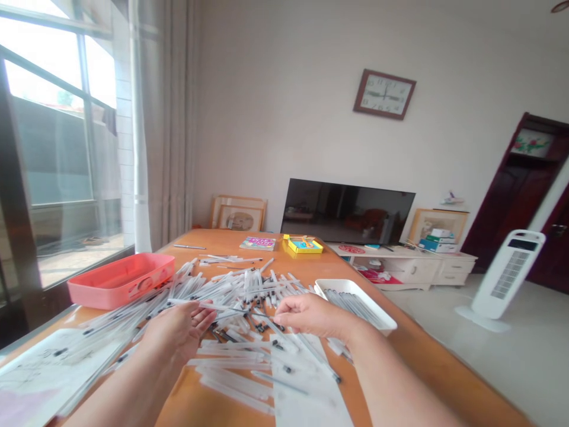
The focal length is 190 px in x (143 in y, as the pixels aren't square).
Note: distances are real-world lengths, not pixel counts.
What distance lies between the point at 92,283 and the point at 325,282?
2.012 ft

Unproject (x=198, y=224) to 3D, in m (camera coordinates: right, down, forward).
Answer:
(-0.836, 0.150, 1.842)

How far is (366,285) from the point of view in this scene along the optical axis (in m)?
0.629

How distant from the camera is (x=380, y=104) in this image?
1785 millimetres

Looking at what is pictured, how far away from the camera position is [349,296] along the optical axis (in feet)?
1.636

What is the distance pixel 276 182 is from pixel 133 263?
4.222ft

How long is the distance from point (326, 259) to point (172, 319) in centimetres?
70.6

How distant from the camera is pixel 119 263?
1.782 feet

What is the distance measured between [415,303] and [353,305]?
200.0 centimetres

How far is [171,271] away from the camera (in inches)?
22.52

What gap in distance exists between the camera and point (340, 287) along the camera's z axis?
0.540 meters

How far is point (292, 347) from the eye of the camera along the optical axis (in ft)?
1.153

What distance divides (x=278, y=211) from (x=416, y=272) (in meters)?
1.718

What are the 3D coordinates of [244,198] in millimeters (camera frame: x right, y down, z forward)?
(-382, -181, 1831)

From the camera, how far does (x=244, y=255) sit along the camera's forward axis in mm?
835

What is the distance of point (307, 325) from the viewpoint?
0.284 meters

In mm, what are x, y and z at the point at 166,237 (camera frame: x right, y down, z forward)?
(-761, 212, 1214)
